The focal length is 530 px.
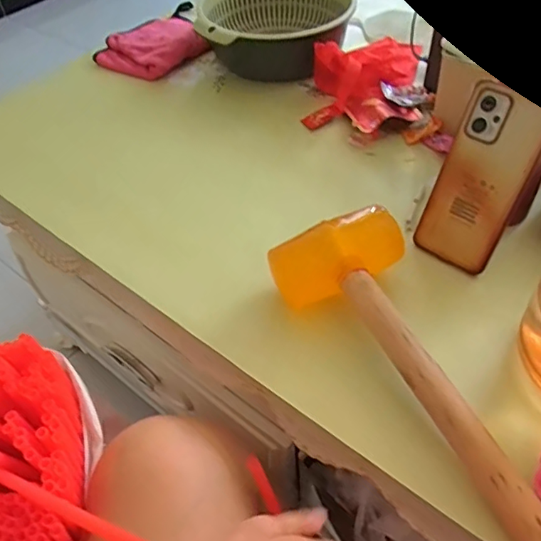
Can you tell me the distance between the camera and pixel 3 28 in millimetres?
2109

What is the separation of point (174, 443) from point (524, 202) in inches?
16.44

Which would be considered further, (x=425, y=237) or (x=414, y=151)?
(x=414, y=151)

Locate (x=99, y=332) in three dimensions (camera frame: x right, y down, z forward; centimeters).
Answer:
(-25.5, 9.3, 78.6)

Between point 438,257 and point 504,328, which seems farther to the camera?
point 438,257

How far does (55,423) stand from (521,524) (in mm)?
338

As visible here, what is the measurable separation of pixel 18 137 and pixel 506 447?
71.6 cm

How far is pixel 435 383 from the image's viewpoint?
0.396 metres

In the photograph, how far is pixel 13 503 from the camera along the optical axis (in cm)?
37.9

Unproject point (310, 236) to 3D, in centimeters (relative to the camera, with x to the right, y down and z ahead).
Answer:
(3.6, -3.0, 47.1)

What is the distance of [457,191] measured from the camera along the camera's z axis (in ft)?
1.639

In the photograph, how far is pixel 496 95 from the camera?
0.461 metres

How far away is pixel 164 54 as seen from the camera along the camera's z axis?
799mm

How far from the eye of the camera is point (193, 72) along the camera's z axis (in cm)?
81.7

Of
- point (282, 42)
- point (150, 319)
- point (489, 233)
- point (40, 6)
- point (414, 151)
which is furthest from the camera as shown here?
point (40, 6)

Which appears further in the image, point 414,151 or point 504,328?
point 414,151

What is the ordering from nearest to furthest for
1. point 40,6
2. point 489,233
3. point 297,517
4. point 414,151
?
point 297,517 → point 489,233 → point 414,151 → point 40,6

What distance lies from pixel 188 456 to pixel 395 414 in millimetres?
170

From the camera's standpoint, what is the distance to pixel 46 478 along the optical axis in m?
0.380

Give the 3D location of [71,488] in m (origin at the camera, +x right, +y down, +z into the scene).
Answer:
(-0.144, 0.158, 0.382)

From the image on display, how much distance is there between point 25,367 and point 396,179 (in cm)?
43.3

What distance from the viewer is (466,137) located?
1.587 ft

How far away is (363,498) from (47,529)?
0.342m
